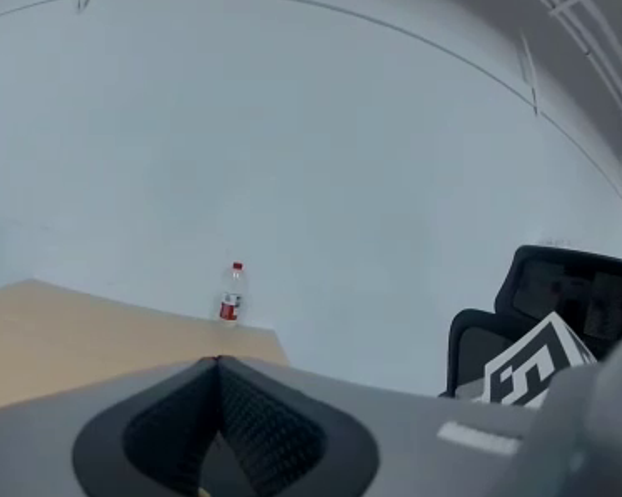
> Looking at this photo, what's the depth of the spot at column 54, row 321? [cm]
43.2
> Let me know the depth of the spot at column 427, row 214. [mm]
1110
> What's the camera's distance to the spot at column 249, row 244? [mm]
866
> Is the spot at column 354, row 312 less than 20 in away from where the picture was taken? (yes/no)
no
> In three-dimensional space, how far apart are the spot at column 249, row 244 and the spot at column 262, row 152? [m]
0.337
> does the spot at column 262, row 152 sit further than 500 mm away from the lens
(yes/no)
yes
